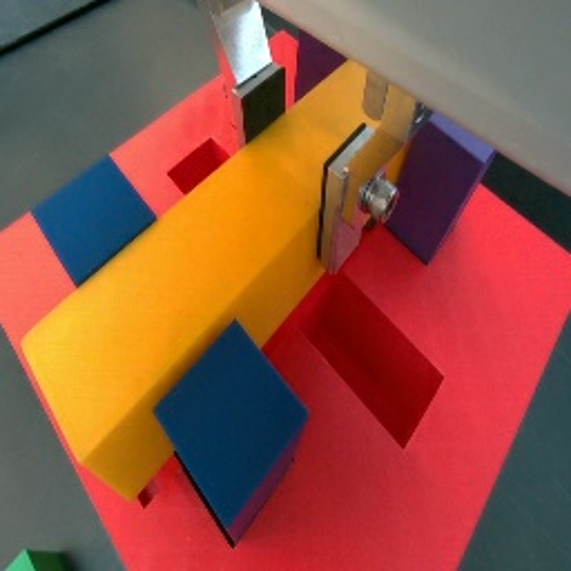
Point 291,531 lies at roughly 13.1 centimeters from the camera.
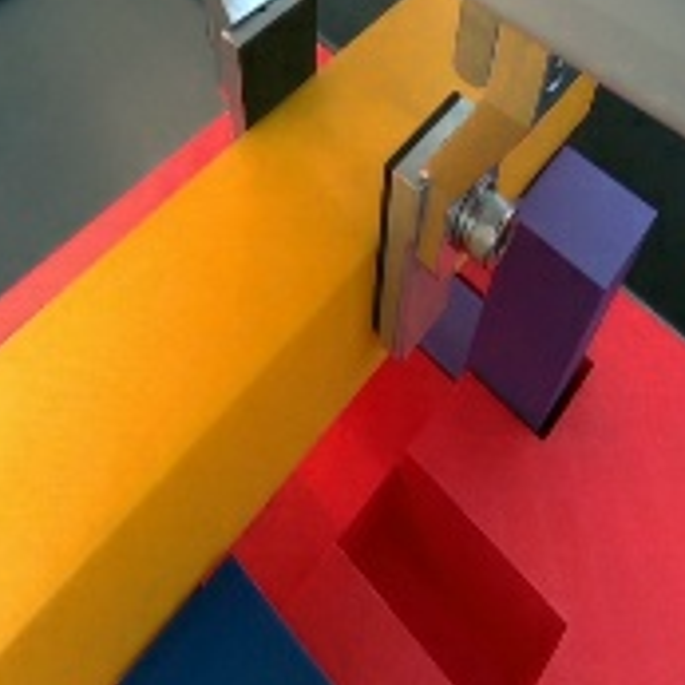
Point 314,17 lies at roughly 13.6 centimeters from the camera.
